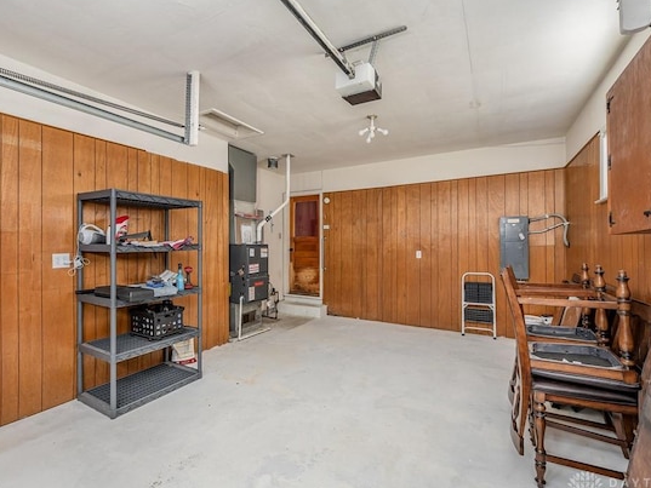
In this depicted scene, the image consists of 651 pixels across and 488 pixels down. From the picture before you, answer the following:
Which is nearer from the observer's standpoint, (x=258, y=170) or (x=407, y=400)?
(x=407, y=400)

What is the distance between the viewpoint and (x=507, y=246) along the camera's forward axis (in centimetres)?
469

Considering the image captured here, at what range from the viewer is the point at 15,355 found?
7.76 ft

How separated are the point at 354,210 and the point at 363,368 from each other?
314cm

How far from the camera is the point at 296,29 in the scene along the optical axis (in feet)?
7.11

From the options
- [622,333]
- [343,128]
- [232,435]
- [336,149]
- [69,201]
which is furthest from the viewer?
[336,149]

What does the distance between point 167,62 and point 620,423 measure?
4.01 metres

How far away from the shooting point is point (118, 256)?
9.83 ft

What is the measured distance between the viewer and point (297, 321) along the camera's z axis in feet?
18.3

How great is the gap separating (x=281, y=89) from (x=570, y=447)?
3.51 m

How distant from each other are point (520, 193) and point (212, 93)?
4201 mm

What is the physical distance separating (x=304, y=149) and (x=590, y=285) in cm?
376

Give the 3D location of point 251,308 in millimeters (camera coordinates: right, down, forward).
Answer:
(-1121, 970, 4849)

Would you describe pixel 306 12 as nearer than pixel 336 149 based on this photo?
Yes

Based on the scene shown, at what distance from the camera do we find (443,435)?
7.42 ft

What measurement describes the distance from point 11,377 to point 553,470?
12.2ft

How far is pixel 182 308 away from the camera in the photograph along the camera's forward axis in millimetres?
3018

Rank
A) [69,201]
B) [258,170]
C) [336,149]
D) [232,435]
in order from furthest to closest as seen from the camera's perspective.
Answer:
[258,170]
[336,149]
[69,201]
[232,435]

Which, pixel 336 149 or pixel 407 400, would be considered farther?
pixel 336 149

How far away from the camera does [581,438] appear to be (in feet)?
7.37

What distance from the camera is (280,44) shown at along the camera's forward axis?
2319 millimetres

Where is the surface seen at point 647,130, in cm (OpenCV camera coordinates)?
(137, -49, 143)

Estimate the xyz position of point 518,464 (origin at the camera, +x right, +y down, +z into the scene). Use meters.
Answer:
(1.15, 1.32, 1.98)
